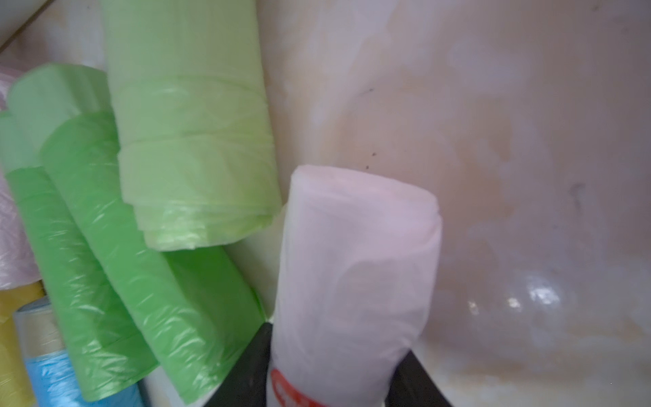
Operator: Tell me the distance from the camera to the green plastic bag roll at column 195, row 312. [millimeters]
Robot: 94mm
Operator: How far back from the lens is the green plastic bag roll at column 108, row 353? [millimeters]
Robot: 117mm
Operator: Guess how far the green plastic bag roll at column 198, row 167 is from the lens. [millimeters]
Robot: 72mm
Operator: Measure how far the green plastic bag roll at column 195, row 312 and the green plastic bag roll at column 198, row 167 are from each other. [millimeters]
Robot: 58mm
